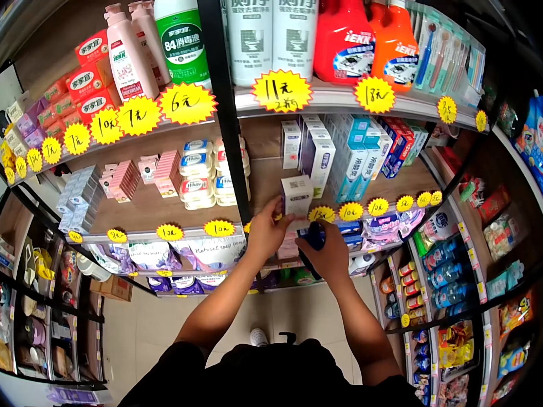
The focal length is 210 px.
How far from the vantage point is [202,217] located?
0.67 m

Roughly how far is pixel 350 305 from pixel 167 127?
1.648 feet

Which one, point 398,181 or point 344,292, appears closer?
point 344,292

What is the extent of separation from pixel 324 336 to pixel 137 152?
172.3 cm

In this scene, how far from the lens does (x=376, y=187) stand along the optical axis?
771 millimetres

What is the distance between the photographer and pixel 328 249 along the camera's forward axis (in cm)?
42.6

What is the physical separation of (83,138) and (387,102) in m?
0.63

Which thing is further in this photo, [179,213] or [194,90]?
[179,213]

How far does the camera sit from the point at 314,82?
1.068 feet

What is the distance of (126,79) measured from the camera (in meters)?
0.26

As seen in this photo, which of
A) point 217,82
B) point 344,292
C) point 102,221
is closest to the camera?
point 217,82

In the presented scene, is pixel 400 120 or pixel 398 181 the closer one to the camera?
pixel 400 120

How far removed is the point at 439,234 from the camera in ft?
2.97

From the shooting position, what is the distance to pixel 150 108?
0.945ft

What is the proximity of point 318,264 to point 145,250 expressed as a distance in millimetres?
840

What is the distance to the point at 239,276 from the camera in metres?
0.39

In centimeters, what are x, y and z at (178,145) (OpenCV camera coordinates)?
(-35.8, -22.6, 72.4)

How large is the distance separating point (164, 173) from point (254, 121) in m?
0.37

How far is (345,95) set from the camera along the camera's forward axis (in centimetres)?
32.5

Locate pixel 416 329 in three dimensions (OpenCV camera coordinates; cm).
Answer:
(100.6, 85.4, 95.4)

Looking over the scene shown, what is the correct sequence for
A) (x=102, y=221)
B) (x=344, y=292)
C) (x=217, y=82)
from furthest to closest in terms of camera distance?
(x=102, y=221) > (x=344, y=292) > (x=217, y=82)

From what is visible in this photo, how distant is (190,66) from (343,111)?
386 millimetres

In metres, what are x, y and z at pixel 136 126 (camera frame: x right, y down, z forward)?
(-0.245, -0.141, 0.302)
